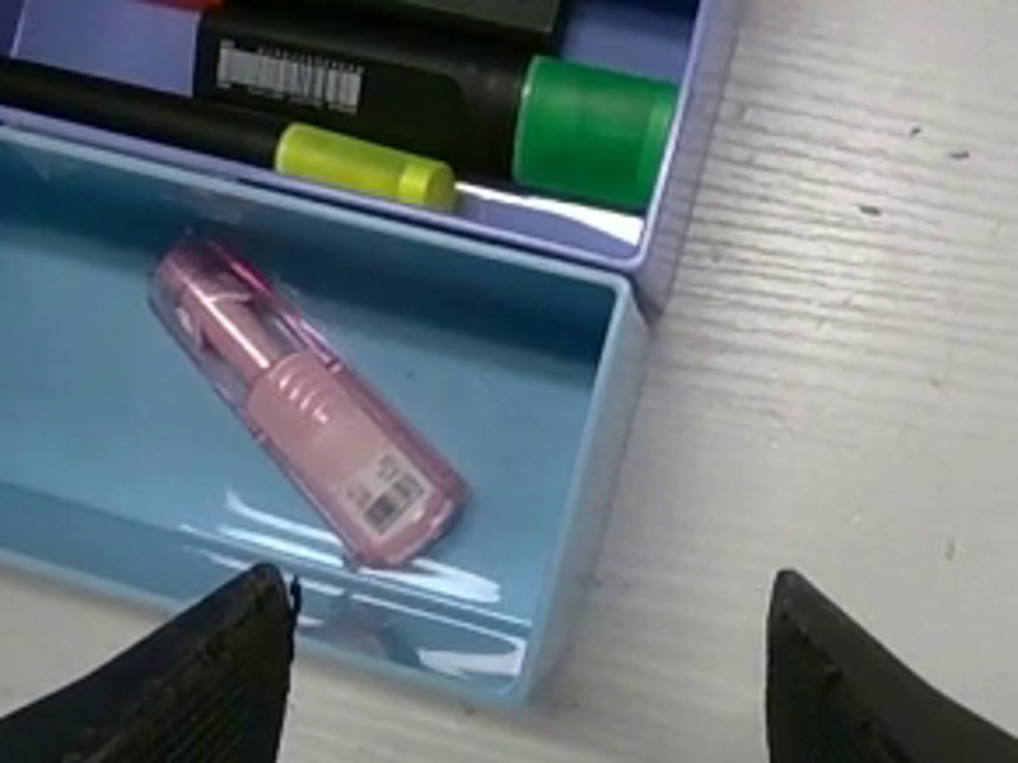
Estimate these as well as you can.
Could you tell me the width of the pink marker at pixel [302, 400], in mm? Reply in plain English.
The breadth of the pink marker at pixel [302, 400] is about 25 millimeters.
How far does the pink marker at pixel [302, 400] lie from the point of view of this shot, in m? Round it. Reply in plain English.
Looking through the camera, the pink marker at pixel [302, 400] is about 0.29 meters away.
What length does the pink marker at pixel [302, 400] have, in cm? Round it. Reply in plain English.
Measured along its longest side, the pink marker at pixel [302, 400] is about 9 centimeters.
